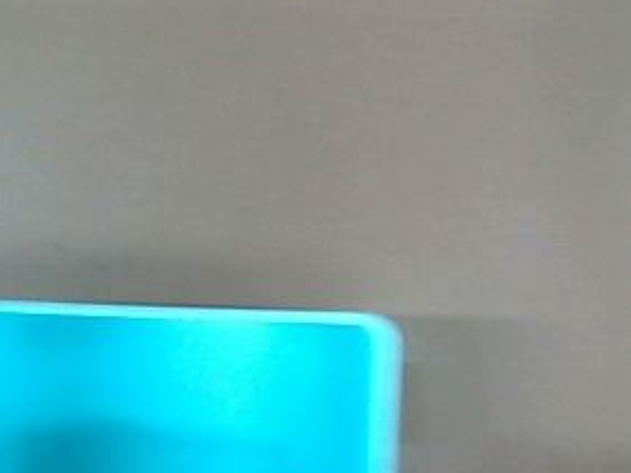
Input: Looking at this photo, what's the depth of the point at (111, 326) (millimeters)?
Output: About 309mm.
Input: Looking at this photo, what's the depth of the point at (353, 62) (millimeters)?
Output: About 304mm.
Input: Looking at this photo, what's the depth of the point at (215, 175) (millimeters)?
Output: About 308mm.
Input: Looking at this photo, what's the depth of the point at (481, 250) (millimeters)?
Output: About 300mm.
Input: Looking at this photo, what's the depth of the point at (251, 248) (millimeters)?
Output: About 307mm.
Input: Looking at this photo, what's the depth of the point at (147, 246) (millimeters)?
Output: About 310mm.
